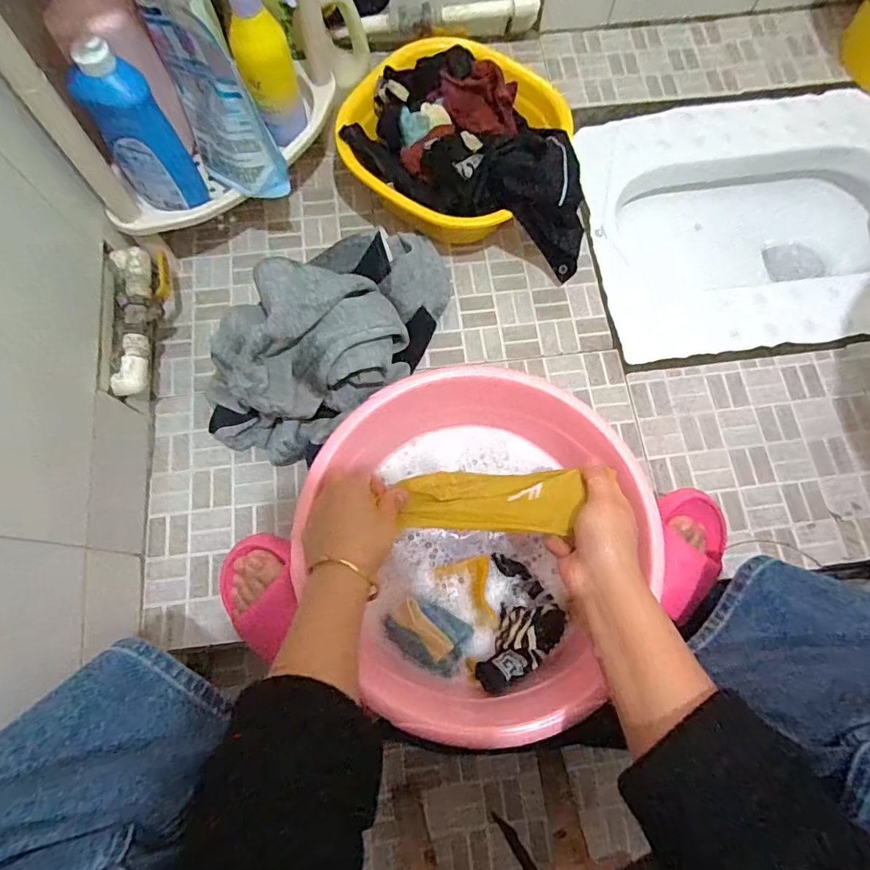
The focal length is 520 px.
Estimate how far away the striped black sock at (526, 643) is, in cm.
54.8
